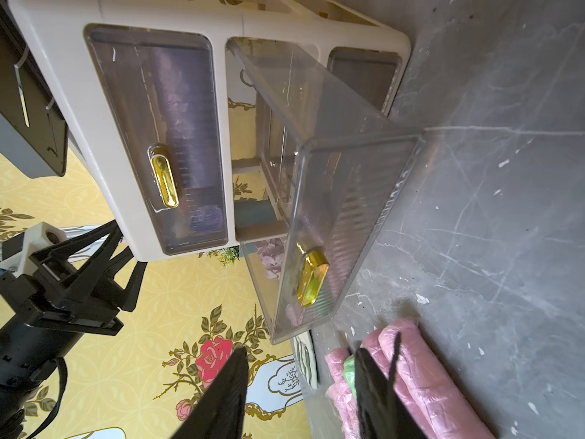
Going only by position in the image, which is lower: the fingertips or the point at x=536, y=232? The fingertips
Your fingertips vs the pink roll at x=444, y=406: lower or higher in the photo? Higher
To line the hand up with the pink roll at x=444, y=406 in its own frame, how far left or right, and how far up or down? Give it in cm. Right: 11.9 cm and down: 12.4 cm
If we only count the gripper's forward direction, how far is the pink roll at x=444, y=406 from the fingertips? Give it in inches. 2.1 in
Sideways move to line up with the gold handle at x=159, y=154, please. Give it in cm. Left: 10.6 cm
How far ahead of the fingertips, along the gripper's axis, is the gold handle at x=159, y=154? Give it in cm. 12.8 cm
